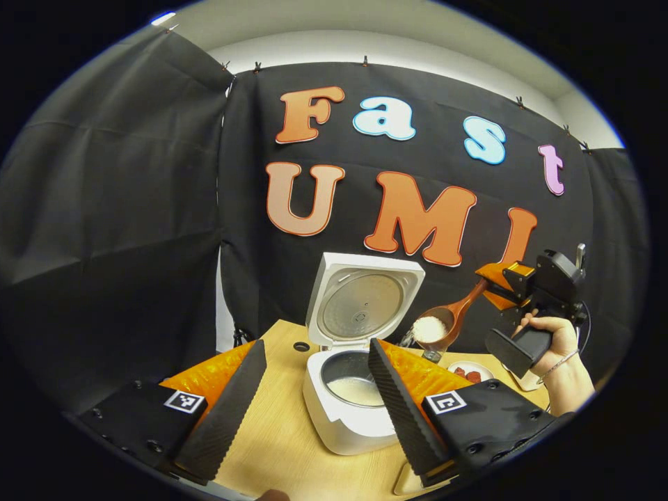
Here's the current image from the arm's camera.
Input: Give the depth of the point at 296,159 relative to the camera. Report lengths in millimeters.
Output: Approximately 738mm
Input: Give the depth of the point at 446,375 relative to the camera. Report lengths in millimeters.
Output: Approximately 86mm
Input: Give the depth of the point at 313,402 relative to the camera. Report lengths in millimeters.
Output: Approximately 333mm
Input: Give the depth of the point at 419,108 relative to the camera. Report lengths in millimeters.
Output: Approximately 611mm
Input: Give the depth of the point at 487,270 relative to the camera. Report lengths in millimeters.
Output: Approximately 269mm
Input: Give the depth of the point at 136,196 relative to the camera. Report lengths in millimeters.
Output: Approximately 426mm
